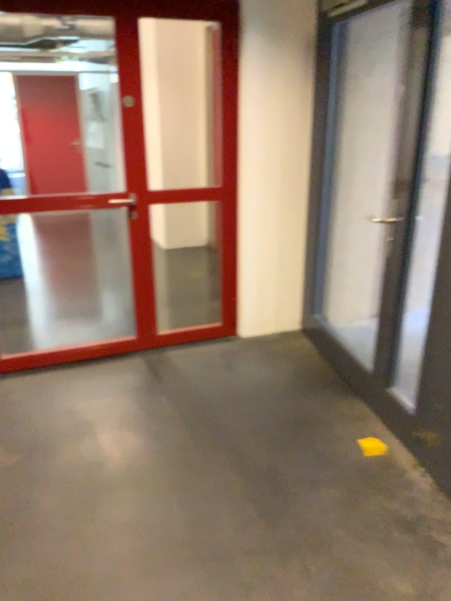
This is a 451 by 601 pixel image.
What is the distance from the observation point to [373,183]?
3.51m

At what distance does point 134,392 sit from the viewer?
9.75 feet

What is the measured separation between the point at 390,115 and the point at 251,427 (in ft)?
7.32

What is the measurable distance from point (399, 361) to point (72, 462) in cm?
172

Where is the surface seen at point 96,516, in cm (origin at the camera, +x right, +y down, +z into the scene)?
(-52, 91, 207)

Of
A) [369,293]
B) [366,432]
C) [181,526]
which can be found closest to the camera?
[181,526]

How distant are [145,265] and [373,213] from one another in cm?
164

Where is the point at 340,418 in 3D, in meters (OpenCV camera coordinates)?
(0.62, 0.66, 2.71)

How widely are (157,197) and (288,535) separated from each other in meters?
2.09

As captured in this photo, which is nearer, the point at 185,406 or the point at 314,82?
the point at 185,406

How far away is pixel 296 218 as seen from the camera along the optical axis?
3.51 meters

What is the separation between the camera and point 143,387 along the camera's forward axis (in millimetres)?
3021

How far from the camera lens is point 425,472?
2.30 metres

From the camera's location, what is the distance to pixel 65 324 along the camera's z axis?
393 centimetres

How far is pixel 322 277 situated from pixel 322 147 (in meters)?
0.88

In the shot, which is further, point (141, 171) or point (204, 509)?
point (141, 171)

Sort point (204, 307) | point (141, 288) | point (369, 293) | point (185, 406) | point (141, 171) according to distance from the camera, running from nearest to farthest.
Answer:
point (185, 406)
point (141, 171)
point (141, 288)
point (369, 293)
point (204, 307)

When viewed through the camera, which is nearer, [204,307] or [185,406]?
[185,406]

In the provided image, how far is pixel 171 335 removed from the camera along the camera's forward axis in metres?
3.58

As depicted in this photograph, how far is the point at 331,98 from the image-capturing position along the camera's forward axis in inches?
126

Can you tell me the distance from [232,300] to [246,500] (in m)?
1.70

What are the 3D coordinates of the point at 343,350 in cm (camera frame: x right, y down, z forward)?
(75, 35, 320)

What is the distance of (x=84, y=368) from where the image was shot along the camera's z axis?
10.7ft
